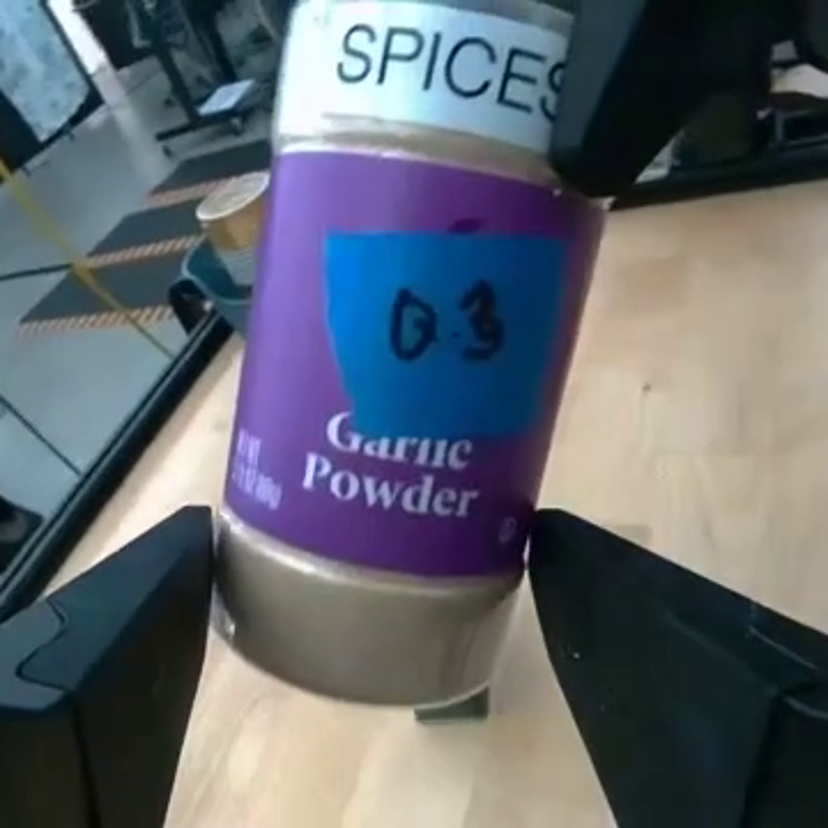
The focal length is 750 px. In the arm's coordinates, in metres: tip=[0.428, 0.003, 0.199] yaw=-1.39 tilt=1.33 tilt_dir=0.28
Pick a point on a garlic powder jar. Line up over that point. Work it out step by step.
Garlic powder jar: pixel (408, 394)
Where the gripper would land: (378, 550)
Gap right in the image ≈ 0.012 m
Gap up in the image ≈ -0.005 m, after correcting for the viewing angle (in raw pixels, the point is above the landing spot)
Image right, in the arm's axes = (cos(yaw), sin(yaw)) = (cos(-1.39), sin(-1.39)) = (0.180, -0.984)
Image up, in the arm's axes = (-sin(yaw), cos(yaw)) = (0.984, 0.180)
Move = gap right × image right + gap up × image up = 0.012 × (0.180, -0.984) + (-0.005) × (0.984, 0.180) = (-0.003, -0.013) m
New position = tip + move = (0.428, 0.003) + (-0.003, -0.013) = (0.425, -0.010) m
Length of the move = √((-0.003)² + (-0.013)²) = 0.013 m
Lined up before the move (within 0.02 m)? 0.013 < 0.02, so yes
